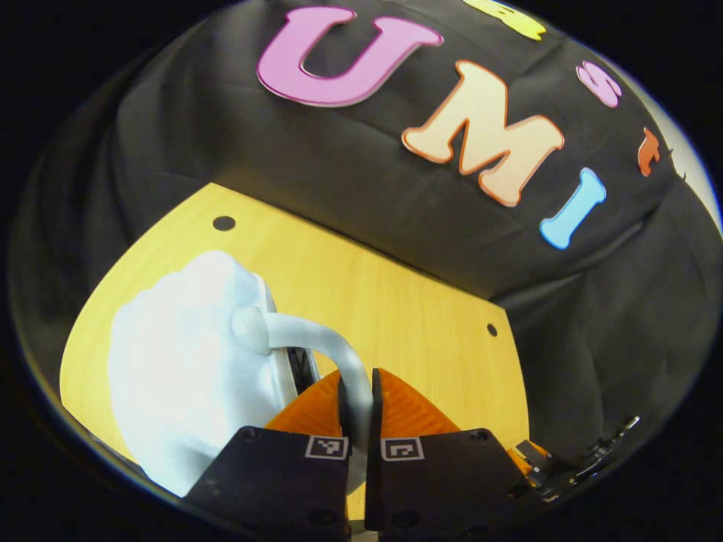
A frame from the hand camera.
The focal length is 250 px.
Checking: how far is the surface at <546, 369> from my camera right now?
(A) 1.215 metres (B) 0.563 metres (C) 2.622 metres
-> (B) 0.563 metres
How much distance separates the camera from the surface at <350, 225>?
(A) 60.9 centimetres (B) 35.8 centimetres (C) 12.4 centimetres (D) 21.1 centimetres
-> (A) 60.9 centimetres
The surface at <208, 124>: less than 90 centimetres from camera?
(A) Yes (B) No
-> (A) Yes
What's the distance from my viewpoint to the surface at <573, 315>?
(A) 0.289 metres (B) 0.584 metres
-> (B) 0.584 metres
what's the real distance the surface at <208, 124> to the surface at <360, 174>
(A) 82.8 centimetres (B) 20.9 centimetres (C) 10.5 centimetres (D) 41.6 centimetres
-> (D) 41.6 centimetres
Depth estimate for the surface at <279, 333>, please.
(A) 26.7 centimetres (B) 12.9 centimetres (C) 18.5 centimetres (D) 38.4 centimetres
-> (B) 12.9 centimetres
